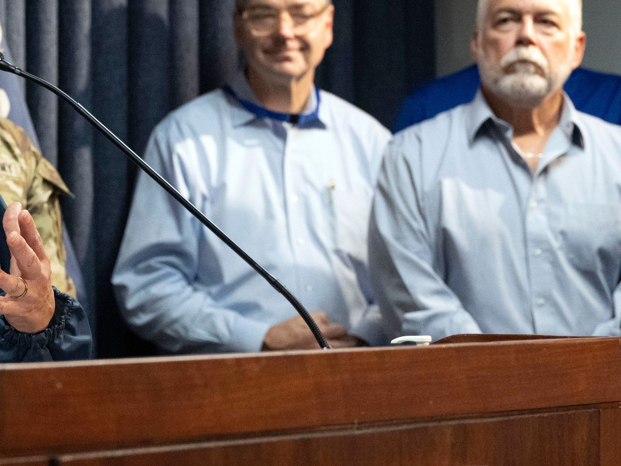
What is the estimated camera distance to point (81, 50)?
10.5ft

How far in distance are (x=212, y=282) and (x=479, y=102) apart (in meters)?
0.73

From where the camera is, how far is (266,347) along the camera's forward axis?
2855 millimetres

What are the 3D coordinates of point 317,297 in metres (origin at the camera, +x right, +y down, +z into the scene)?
(0.02, 0.15, 3.03)

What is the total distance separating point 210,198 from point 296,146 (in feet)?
0.85

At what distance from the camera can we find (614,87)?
11.7 ft

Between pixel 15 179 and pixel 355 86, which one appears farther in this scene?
pixel 355 86

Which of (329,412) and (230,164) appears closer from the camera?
(329,412)

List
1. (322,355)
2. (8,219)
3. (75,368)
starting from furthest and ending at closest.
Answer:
(8,219)
(322,355)
(75,368)

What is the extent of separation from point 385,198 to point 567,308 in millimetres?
450

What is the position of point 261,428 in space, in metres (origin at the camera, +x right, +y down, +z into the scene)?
(-0.04, 0.15, 0.99)

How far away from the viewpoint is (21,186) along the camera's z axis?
2.63m

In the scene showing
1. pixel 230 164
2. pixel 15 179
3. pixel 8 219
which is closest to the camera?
pixel 8 219

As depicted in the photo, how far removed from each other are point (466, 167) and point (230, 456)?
1964mm

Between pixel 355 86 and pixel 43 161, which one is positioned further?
pixel 355 86

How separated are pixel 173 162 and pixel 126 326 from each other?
44 centimetres

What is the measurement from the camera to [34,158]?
2.73 meters

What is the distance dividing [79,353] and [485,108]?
1571mm

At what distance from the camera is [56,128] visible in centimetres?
316

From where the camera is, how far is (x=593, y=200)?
2.86 metres

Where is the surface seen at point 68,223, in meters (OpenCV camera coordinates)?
(-0.58, -0.02, 3.12)

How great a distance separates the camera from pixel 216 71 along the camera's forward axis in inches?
139

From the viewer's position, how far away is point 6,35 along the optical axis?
119 inches
